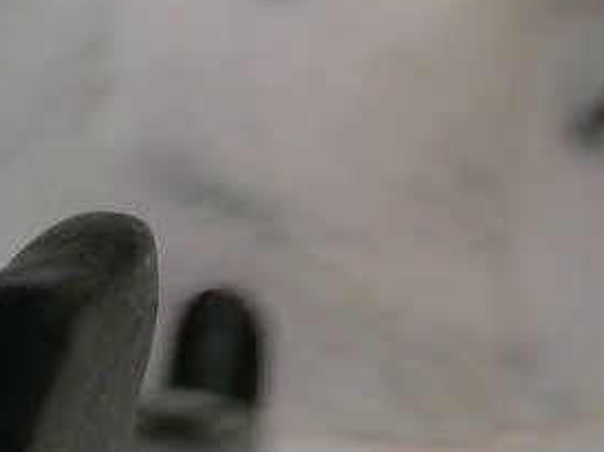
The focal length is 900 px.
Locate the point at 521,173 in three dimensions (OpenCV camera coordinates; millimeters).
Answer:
(165, -41, 676)

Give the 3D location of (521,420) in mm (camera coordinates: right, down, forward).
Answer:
(154, 136, 640)

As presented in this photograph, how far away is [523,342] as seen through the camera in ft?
2.102

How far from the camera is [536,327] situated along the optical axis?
0.641 metres

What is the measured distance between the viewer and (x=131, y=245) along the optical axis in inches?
3.67

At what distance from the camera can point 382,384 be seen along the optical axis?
0.646m

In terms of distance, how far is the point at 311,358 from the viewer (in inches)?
25.56

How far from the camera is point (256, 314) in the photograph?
64.0 cm

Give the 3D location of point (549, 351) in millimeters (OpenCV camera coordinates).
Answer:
(175, 88, 640)

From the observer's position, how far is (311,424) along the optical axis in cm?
65.0

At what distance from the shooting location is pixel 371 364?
64.6 cm

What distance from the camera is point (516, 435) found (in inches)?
25.20
